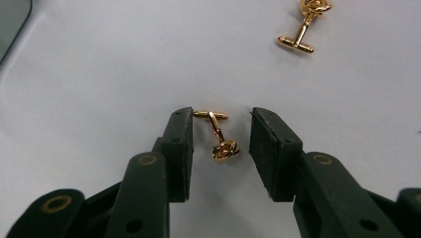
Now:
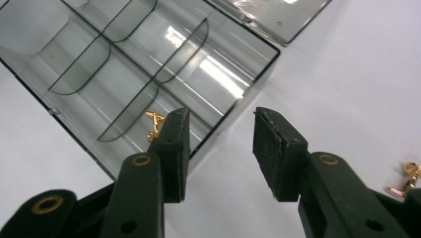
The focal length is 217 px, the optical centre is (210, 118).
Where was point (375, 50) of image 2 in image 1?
out of view
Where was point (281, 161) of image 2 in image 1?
on the gripper
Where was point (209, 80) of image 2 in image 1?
out of view
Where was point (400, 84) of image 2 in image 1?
out of view
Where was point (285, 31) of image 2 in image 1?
out of view
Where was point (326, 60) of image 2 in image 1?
out of view
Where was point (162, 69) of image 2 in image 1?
out of view
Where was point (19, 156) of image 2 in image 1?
out of view
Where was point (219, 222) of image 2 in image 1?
[64, 116]
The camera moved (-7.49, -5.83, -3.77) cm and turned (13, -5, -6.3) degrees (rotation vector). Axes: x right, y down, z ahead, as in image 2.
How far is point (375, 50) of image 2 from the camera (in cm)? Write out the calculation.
Match in image 1: out of view, so can't triangulate
Depth: about 16.4 cm
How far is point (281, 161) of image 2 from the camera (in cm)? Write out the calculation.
Match in image 1: it moves with the camera, so can't triangulate
Depth: about 7.3 cm
